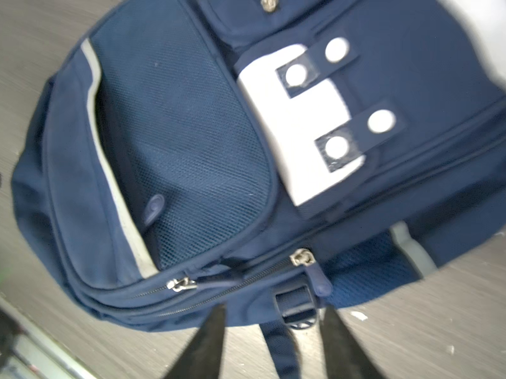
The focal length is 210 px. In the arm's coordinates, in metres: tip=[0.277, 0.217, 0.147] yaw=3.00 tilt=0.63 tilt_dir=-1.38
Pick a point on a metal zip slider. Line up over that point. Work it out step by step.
Metal zip slider: pixel (303, 258)
Going straight down, the gripper lands at: (293, 280)
Offset right in the picture ≈ 0.008 m
Offset up in the picture ≈ 0.015 m
Picture right, in the arm's axes = (cos(yaw), sin(yaw)) = (cos(3.00), sin(3.00)) = (-0.990, 0.141)
Picture up, in the arm's axes = (-sin(yaw), cos(yaw)) = (-0.141, -0.990)
Move = offset right * picture right + offset up * picture up = 0.008 * (-0.990, 0.141) + 0.015 * (-0.141, -0.990) = (-0.010, -0.014) m
Target = tip + move = (0.277, 0.217) + (-0.010, -0.014) = (0.267, 0.203) m
Length of the move = sqrt((-0.010)^2 + (-0.014)^2) = 0.017 m
Lined up before the move (within 0.02 m)? 0.017 < 0.02, so yes
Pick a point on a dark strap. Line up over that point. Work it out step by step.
Dark strap: pixel (276, 331)
Going straight down, the gripper lands at: (293, 280)
Offset right in the picture ≈ -0.030 m
Offset up in the picture ≈ -0.070 m
Picture right, in the arm's axes = (cos(yaw), sin(yaw)) = (cos(3.00), sin(3.00)) = (-0.990, 0.141)
Picture up, in the arm's axes = (-sin(yaw), cos(yaw)) = (-0.141, -0.990)
Move = offset right * picture right + offset up * picture up = -0.030 * (-0.990, 0.141) + (-0.070) * (-0.141, -0.990) = (0.040, 0.065) m
Target = tip + move = (0.277, 0.217) + (0.040, 0.065) = (0.317, 0.282) m
Length of the move = sqrt(0.040^2 + 0.065^2) = 0.076 m
Lined up before the move (within 0.02 m)? 0.076 >= 0.02, so no
